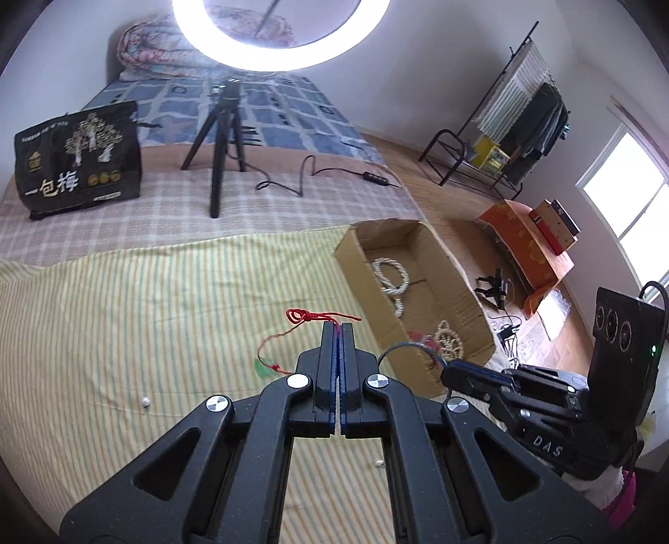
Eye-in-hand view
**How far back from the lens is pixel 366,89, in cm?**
Roughly 148.7 centimeters from the viewpoint.

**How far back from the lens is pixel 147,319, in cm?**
Roughly 22.1 centimeters from the viewpoint.

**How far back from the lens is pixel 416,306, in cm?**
Roughly 39.5 centimeters from the viewpoint.

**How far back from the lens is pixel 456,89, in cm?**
Roughly 161.1 centimeters from the viewpoint.

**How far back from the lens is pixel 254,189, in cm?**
Roughly 41.5 centimeters from the viewpoint.

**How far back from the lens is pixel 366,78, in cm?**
Roughly 140.9 centimeters from the viewpoint.

